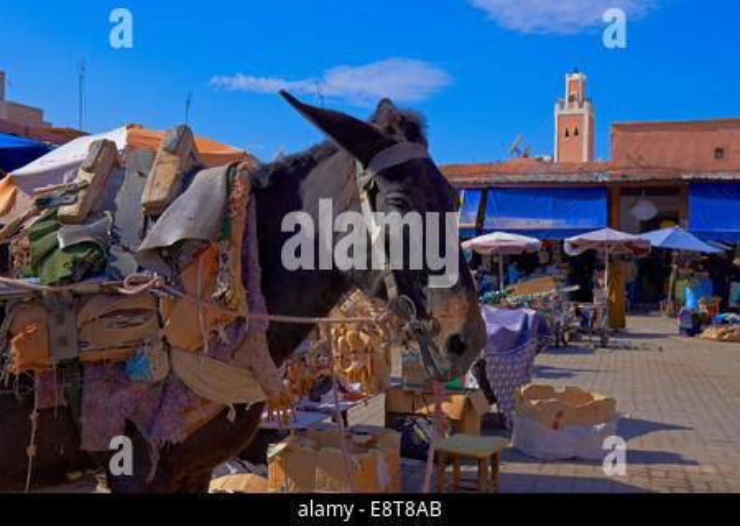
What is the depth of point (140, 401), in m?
1.90
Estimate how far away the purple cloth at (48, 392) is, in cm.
191.4
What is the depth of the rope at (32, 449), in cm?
189.7
